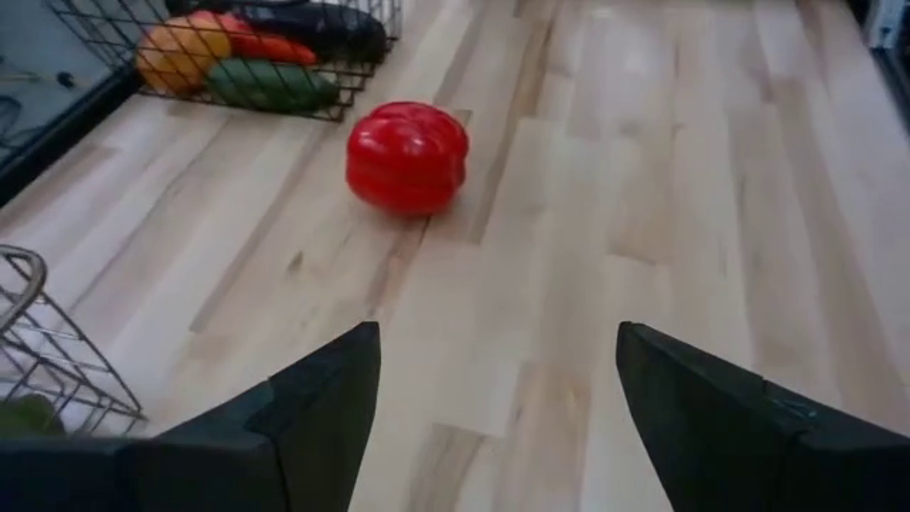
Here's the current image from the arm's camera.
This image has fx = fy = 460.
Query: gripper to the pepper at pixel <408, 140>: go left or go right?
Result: Easy: left.
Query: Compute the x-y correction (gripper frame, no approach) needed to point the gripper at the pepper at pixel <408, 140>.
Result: You'd move 45mm to the left and 26mm up.
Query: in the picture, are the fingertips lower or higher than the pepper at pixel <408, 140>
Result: The fingertips are lower in the picture.
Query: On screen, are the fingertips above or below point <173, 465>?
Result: In the image, the fingertips are above point <173, 465>.
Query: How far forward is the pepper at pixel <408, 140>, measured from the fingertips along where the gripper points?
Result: Looks like 220mm.
